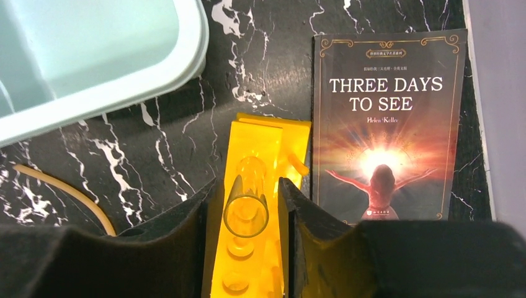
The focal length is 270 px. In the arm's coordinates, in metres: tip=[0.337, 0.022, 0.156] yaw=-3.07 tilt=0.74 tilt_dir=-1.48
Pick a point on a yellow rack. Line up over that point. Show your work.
Yellow rack: pixel (273, 139)
Where the gripper would land: (252, 166)
Offset right in the image ≈ 0.015 m
Offset up in the image ≈ 0.019 m
Image right, in the arm's axes = (cos(yaw), sin(yaw)) = (cos(-3.07), sin(-3.07)) = (-0.997, -0.072)
Image up, in the arm's axes = (-sin(yaw), cos(yaw)) = (0.072, -0.997)
Move = offset right · image right + offset up · image up = 0.015 · (-0.997, -0.072) + 0.019 · (0.072, -0.997) = (-0.014, -0.020) m
Goal = tip + move = (0.337, 0.022) + (-0.014, -0.020) = (0.323, 0.002) m
Distance to move = √((-0.014)² + (-0.020)²) = 0.024 m
Already lined up (within 0.02 m)? 0.024 ≥ 0.02, so no
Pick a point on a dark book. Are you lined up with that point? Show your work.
Dark book: pixel (387, 125)
Where the gripper would land: (252, 166)
Offset right in the image ≈ 0.137 m
Offset up in the image ≈ 0.027 m
Image right, in the arm's axes = (cos(yaw), sin(yaw)) = (cos(-3.07), sin(-3.07)) = (-0.997, -0.072)
Image up, in the arm's axes = (-sin(yaw), cos(yaw)) = (0.072, -0.997)
Move = offset right · image right + offset up · image up = 0.137 · (-0.997, -0.072) + 0.027 · (0.072, -0.997) = (-0.135, -0.037) m
Goal = tip + move = (0.337, 0.022) + (-0.135, -0.037) = (0.202, -0.015) m
Distance to move = √((-0.135)² + (-0.037)²) = 0.140 m
Lined up (within 0.02 m)? 0.140 ≥ 0.02, so no
